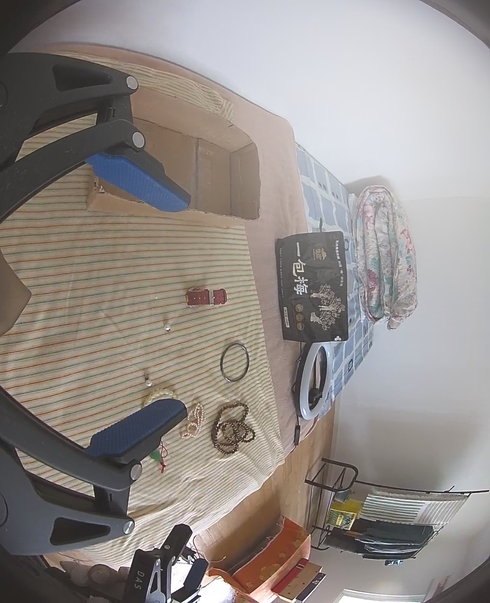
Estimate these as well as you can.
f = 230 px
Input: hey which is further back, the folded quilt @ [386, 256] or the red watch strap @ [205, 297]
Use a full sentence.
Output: For the folded quilt @ [386, 256] versus the red watch strap @ [205, 297], the deeper object is the folded quilt.
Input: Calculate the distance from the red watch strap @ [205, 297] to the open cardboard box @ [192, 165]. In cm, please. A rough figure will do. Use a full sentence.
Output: The direct distance between the red watch strap @ [205, 297] and the open cardboard box @ [192, 165] works out to 21 centimeters.
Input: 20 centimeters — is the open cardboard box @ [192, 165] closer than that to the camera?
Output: no
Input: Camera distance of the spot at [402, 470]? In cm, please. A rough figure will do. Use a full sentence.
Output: The z-distance from the camera to the spot at [402, 470] is 136 centimeters.
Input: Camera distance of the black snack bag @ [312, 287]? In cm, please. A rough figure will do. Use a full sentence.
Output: In this image, the depth of the black snack bag @ [312, 287] is roughly 48 centimeters.
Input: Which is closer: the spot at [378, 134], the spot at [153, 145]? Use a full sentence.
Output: In the comparison between the spot at [378, 134] and the spot at [153, 145], the closer to the camera is the spot at [153, 145].
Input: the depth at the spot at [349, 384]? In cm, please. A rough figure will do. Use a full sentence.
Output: Measured from the camera, the spot at [349, 384] is 171 centimeters away.
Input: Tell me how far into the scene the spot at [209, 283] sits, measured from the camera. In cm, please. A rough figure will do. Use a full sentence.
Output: The camera is separated from the spot at [209, 283] by 36 centimeters.
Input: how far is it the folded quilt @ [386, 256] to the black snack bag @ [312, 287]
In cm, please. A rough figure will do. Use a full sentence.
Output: A string stretched from the folded quilt @ [386, 256] to the black snack bag @ [312, 287] would measure 79 centimeters.
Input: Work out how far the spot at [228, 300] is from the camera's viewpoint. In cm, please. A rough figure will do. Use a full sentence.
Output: The range from the camera to the spot at [228, 300] is 39 centimeters.
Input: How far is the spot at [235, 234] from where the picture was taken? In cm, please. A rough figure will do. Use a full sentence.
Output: Looking through the camera, the spot at [235, 234] is about 41 centimeters away.
